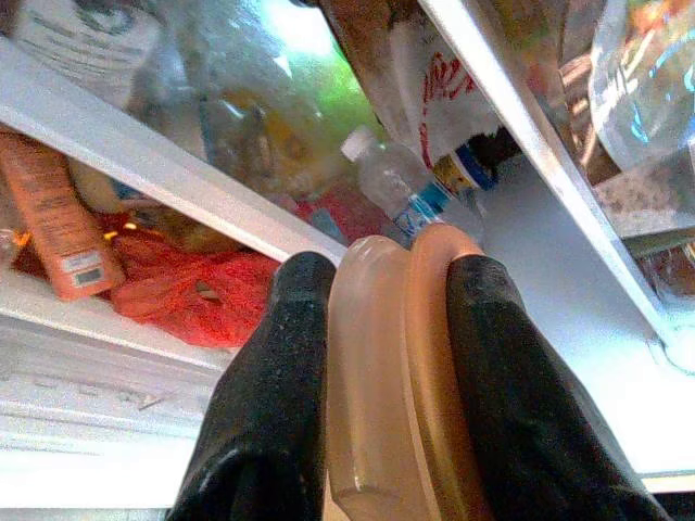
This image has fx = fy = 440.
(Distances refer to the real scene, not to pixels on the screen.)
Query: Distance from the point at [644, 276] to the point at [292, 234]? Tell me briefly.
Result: ~11.8in
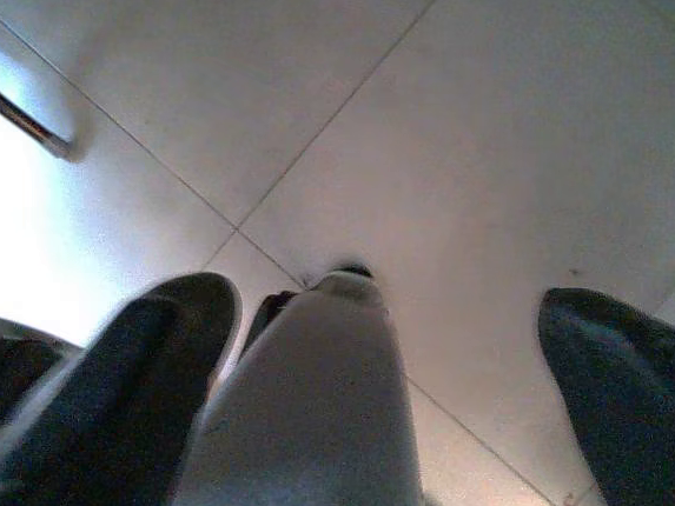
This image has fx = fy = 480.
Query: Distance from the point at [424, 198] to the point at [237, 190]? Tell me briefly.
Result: ~9.9in
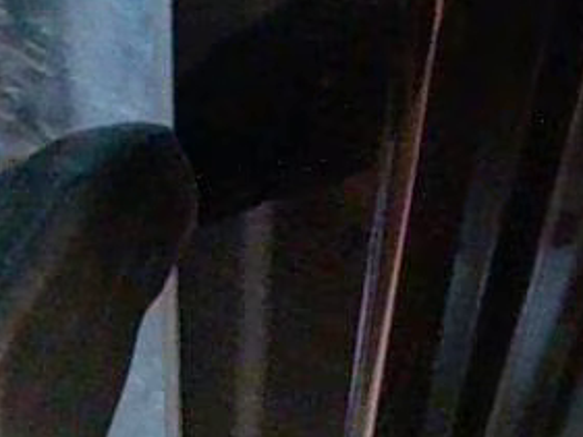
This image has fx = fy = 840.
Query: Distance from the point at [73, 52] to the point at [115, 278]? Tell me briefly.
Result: ~1.4in
